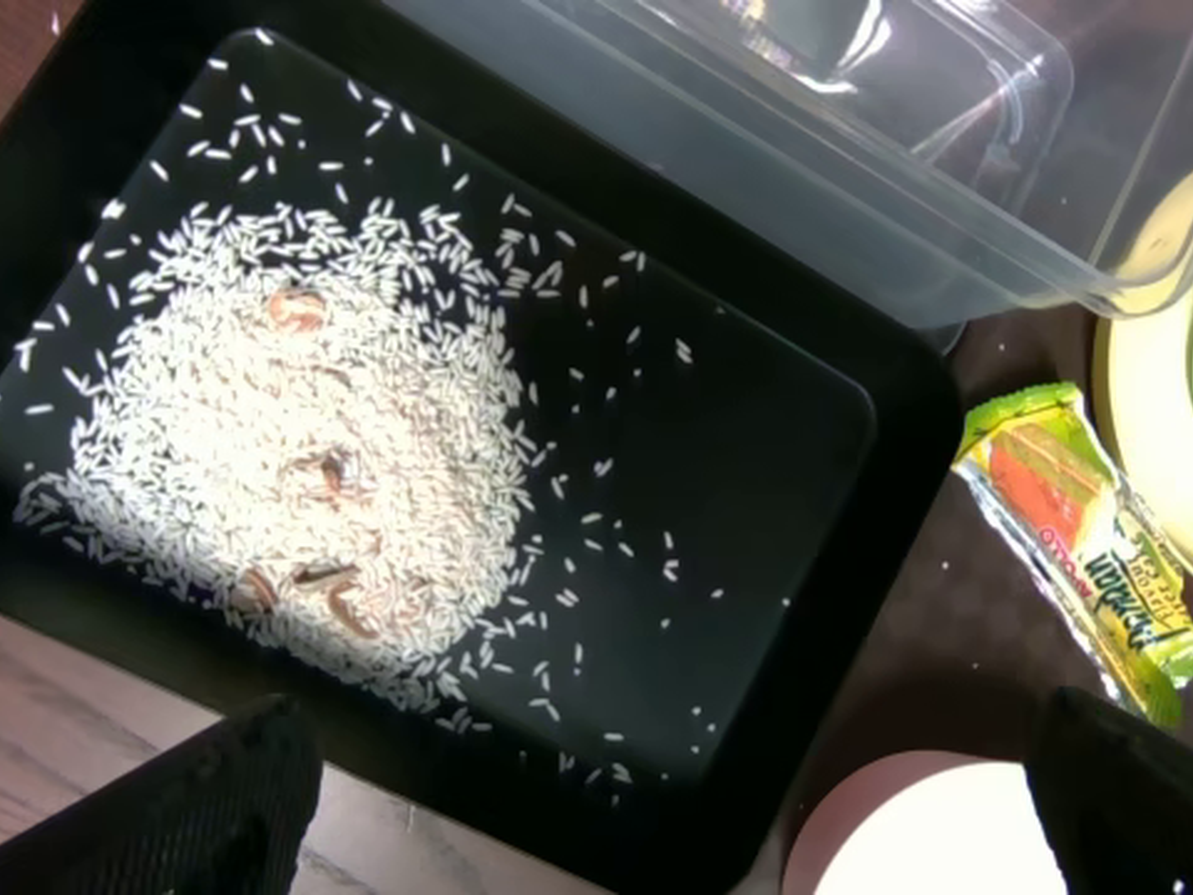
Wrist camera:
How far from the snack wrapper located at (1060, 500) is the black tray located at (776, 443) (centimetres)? 10.9 centimetres
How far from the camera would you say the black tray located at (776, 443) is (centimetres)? 28.0 centimetres
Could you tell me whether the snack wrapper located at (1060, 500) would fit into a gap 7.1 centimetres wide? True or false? True
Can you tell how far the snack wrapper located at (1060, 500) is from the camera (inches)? 11.6 inches
